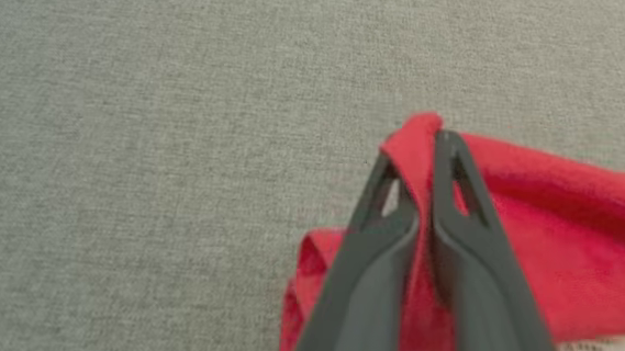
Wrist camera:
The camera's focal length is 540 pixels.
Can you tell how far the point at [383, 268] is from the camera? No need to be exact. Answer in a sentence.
The range from the camera to the point at [383, 268] is 8 cm.
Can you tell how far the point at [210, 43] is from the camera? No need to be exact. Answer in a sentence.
The range from the camera to the point at [210, 43] is 23 cm.
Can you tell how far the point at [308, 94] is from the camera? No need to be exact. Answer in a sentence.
The range from the camera to the point at [308, 94] is 21 cm.
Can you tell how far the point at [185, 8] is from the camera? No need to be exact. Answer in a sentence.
The range from the camera to the point at [185, 8] is 24 cm.
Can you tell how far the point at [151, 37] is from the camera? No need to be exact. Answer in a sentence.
The range from the camera to the point at [151, 37] is 23 cm.
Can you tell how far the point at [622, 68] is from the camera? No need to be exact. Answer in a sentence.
The range from the camera to the point at [622, 68] is 23 cm.
